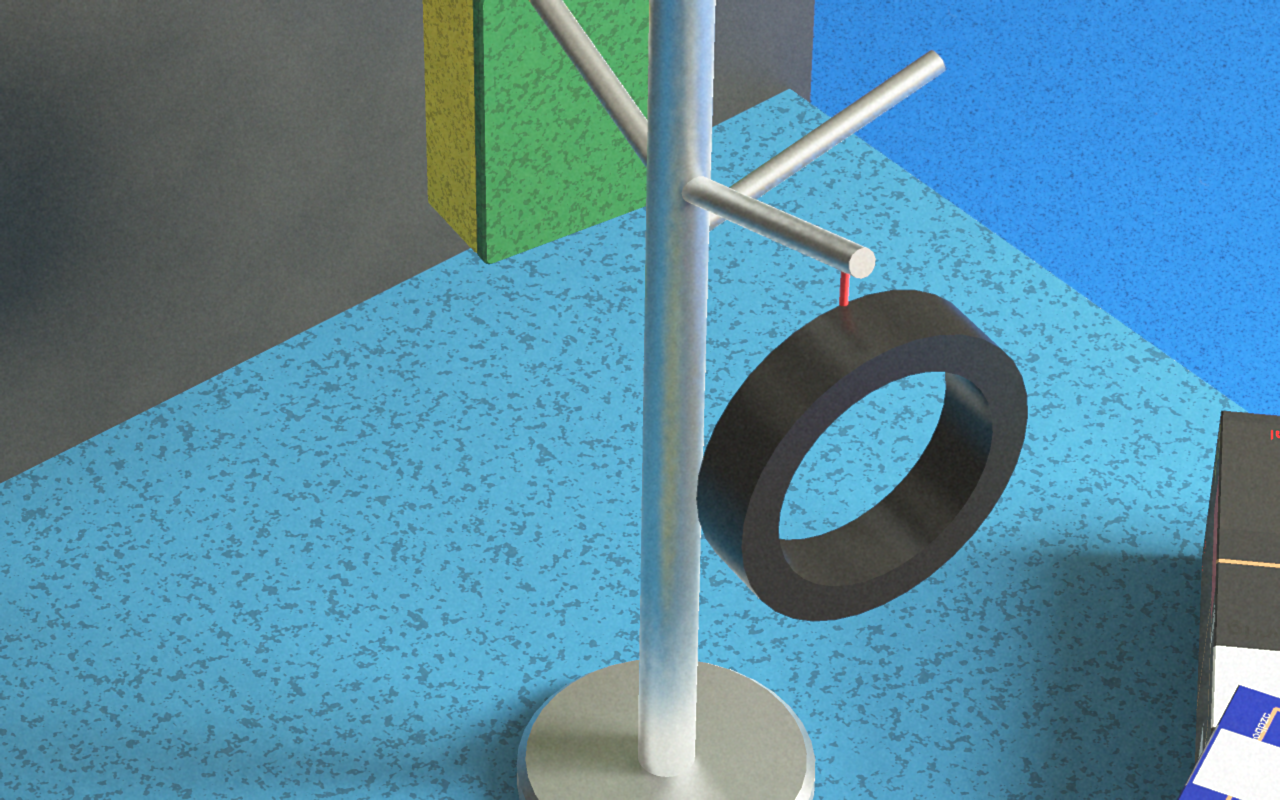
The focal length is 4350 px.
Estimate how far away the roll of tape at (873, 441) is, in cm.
126.1
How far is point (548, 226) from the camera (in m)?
1.46
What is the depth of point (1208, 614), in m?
1.49
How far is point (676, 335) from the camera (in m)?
1.34
